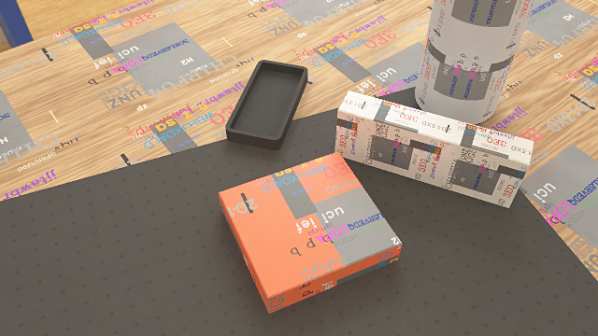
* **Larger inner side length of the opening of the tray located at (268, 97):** 83 mm
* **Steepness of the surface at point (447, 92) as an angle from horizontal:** 90°
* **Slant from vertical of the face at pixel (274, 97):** 90°
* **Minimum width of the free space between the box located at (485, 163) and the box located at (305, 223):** 12 mm
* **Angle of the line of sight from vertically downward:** 41°
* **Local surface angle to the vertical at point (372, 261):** 0°
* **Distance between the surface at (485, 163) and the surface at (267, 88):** 190 mm
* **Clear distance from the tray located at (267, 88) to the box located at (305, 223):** 36 mm
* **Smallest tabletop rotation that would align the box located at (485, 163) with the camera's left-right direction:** 23°
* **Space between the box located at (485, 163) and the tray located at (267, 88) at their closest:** 41 mm
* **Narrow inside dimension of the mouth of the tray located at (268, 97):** 37 mm
